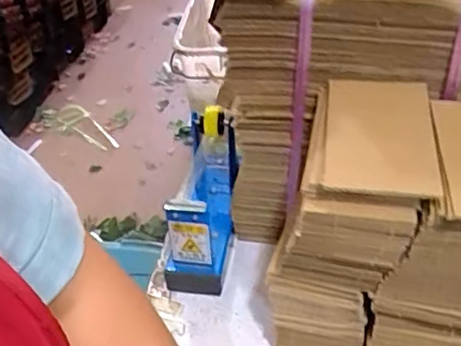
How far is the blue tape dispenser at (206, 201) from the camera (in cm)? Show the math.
Edges: (208, 106), (192, 293)
Actual size ≈ 21.5 cm
Size in the image = √((208 − 192)² + (293 − 106)²) = 188 px
Focal length ≈ 570 px
Distance = focal length × actual size ÷ size in the image = 570 × 21.5 ÷ 188 = 65.2 cm
